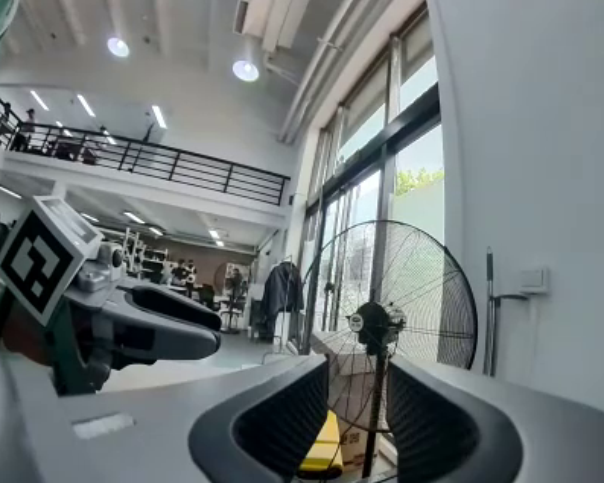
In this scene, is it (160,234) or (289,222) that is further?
(160,234)

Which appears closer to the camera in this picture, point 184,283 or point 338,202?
point 338,202

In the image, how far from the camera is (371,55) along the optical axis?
2.603 meters

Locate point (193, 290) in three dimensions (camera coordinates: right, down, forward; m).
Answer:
(-2.687, 1.194, 5.613)

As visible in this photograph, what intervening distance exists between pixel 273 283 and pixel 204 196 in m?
2.474

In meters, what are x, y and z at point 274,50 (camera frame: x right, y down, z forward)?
(-0.643, -3.301, 3.422)

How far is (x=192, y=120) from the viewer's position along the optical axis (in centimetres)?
459.3

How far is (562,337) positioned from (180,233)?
6.893 metres

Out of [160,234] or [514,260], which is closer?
[514,260]

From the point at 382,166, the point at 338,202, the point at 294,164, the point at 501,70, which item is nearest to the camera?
the point at 501,70

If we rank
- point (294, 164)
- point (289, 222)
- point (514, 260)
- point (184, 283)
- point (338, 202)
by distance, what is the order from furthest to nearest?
point (184, 283) → point (294, 164) → point (289, 222) → point (338, 202) → point (514, 260)

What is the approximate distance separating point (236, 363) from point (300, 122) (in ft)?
14.367

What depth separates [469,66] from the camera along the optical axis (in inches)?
31.17

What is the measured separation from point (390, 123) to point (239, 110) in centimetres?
410.2

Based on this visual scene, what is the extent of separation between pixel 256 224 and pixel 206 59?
154.28 inches

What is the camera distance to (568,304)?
340 mm

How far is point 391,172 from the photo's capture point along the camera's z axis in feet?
6.095

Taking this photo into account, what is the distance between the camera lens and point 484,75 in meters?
0.702

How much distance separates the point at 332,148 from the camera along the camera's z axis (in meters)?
3.521

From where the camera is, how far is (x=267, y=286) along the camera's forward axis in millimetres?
3240

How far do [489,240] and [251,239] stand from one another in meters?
5.435

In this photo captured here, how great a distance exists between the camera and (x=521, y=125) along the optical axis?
0.536 meters

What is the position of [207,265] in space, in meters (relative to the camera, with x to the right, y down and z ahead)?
(-2.365, 0.579, 5.777)
